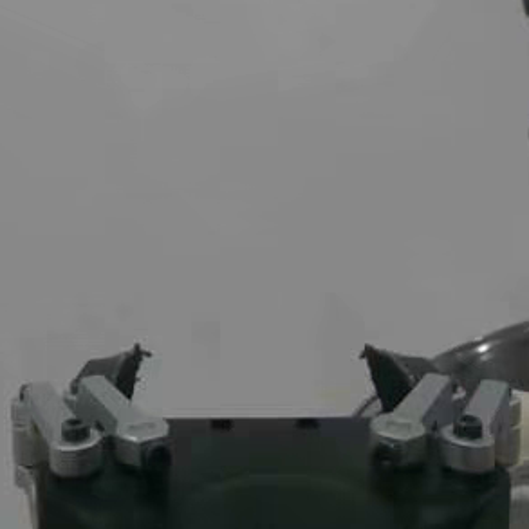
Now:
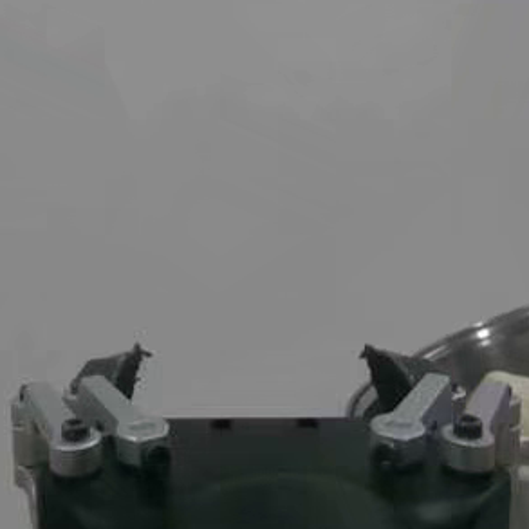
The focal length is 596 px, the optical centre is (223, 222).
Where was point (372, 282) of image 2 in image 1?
[373, 294]
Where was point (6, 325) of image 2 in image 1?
[9, 338]
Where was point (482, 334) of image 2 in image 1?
[483, 348]
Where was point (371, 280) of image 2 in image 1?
[371, 293]
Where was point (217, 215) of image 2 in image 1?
[219, 228]
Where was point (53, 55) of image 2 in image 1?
[56, 69]
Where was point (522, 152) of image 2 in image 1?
[521, 165]
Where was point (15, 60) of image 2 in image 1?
[19, 74]
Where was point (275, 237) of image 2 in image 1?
[276, 250]
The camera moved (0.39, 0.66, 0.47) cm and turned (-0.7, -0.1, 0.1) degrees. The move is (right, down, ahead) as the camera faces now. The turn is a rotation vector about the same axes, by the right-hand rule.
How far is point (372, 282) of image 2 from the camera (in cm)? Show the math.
Match in image 1: (373, 294)
Lens distortion: small
Without the rotation = (373, 294) rotated by (0.7, 0.1, -0.1) degrees = (374, 286)
Parallax in y = 286 − 282 = 4 px, too small to triangulate
Depth by eye ≈ 67.5 cm
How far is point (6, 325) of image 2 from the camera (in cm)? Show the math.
Match in image 1: (9, 338)
Lens distortion: small
Without the rotation = (9, 338) rotated by (0.7, 0.1, -0.1) degrees = (11, 331)
Parallax in y = 331 − 325 = 6 px, too small to triangulate
Depth by eye ≈ 60.9 cm
